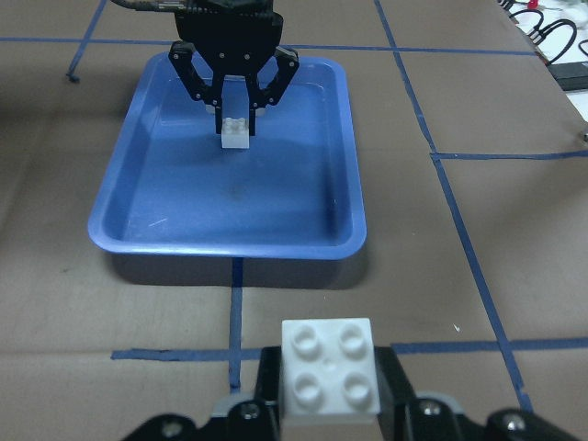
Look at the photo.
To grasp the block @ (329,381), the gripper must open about 3.0 cm.
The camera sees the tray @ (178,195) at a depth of 46.9 cm.
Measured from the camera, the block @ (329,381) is 13.9 cm away.
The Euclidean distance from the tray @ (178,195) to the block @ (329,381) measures 36.8 cm.
